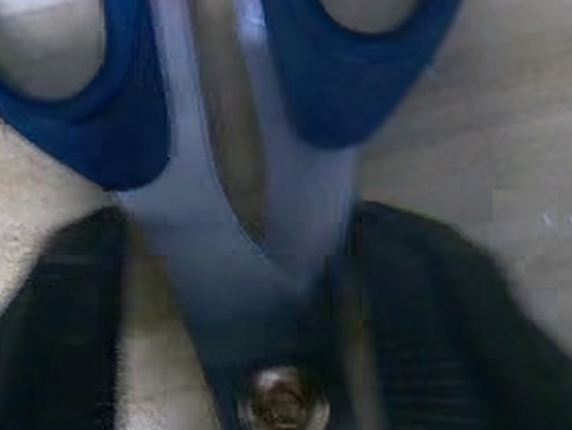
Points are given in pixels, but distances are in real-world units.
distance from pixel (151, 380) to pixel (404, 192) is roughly 4.1 cm
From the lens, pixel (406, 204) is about 10.8 cm away.
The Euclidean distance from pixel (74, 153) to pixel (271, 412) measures 4.2 cm.
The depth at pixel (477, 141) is 11.0 cm.
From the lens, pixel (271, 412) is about 10.5 cm away.
